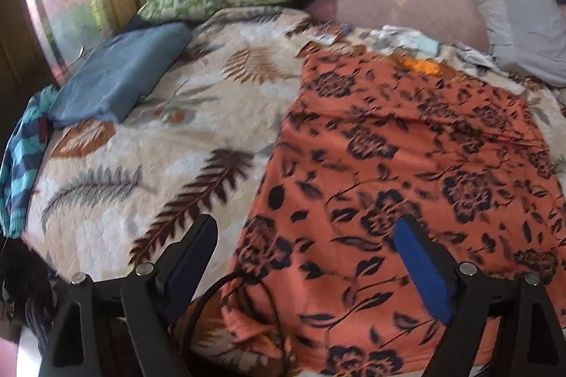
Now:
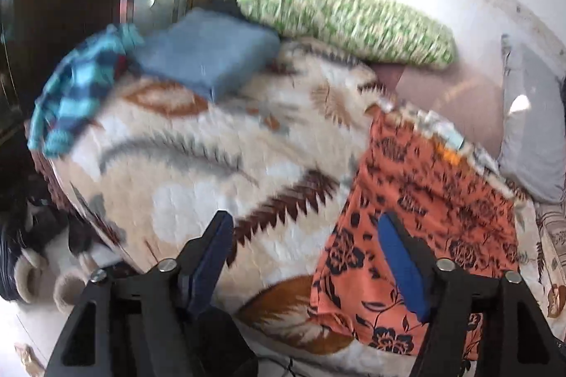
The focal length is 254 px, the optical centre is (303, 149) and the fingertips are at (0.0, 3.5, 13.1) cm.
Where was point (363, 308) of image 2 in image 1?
[303, 324]
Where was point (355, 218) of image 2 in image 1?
[277, 195]
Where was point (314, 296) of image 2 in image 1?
[230, 317]
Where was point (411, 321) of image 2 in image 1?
[385, 332]
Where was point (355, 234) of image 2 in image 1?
[278, 219]
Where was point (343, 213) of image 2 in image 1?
[258, 193]
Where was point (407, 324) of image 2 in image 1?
[378, 337]
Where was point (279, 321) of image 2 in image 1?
[207, 348]
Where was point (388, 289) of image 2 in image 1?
[338, 289]
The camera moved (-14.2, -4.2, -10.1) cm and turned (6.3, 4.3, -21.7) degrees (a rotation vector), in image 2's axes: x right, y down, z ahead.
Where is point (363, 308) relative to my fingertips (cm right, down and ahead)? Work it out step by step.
Match in image 1: (303, 324)
Lens distortion: too large to triangulate
Depth ≈ 25.3 cm
Right of the camera ≈ 7.1 cm
Down from the camera ≈ 18.9 cm
Offset = (right, down, depth) - fingertips = (7.1, 18.9, 25.3) - (0.0, 3.5, 13.1) = (7.1, 15.4, 12.2) cm
Between the fingers? no
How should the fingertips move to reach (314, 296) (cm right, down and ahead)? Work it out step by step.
Match in image 1: (230, 317)
Lens distortion: too large to triangulate
Depth ≈ 25.6 cm
Right of the camera ≈ 1.2 cm
Down from the camera ≈ 16.9 cm
Offset = (right, down, depth) - fingertips = (1.2, 16.9, 25.6) - (0.0, 3.5, 13.1) = (1.2, 13.4, 12.5) cm
Between the fingers? no
